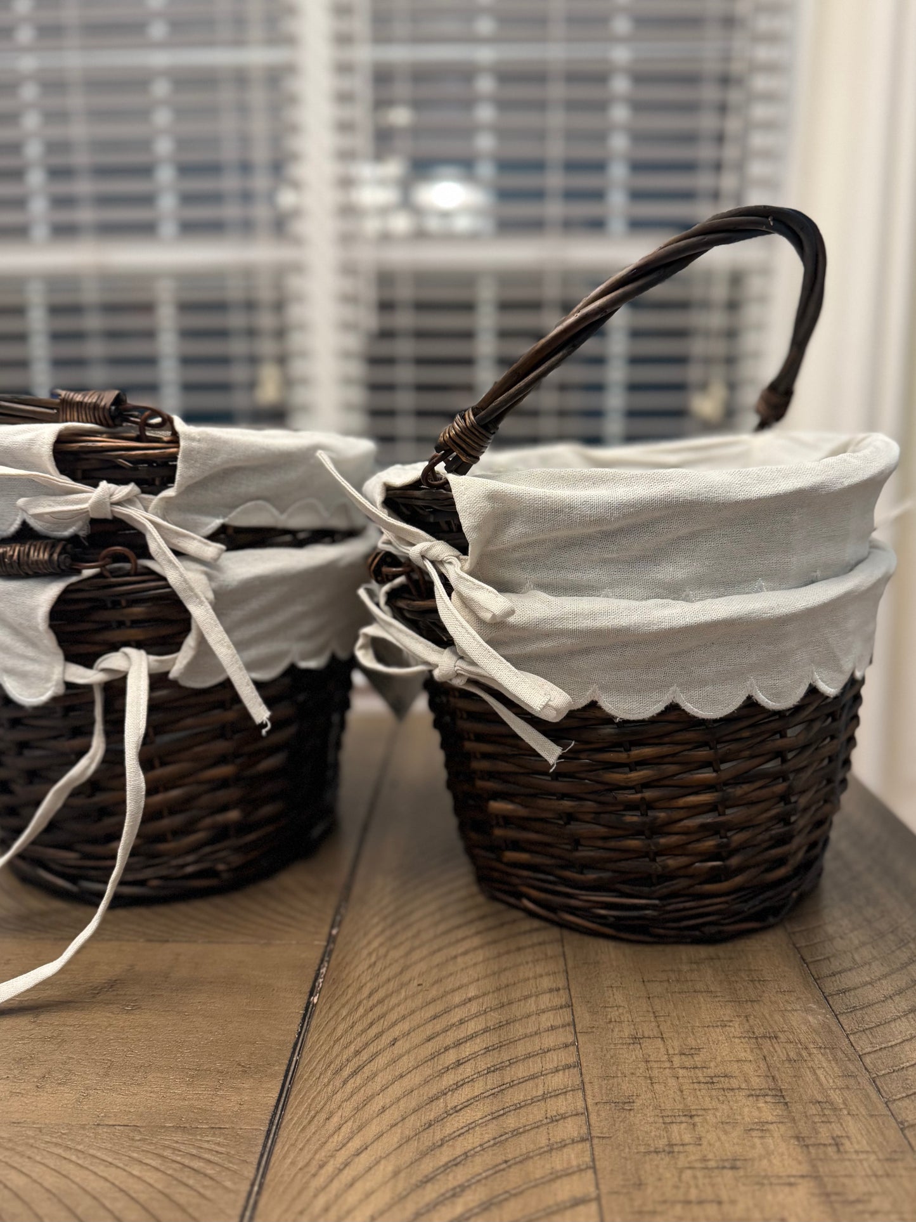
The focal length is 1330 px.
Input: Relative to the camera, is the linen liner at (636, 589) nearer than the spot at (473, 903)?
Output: yes
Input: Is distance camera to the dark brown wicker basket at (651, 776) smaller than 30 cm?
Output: no
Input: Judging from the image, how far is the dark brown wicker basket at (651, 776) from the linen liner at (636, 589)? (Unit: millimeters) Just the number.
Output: 98
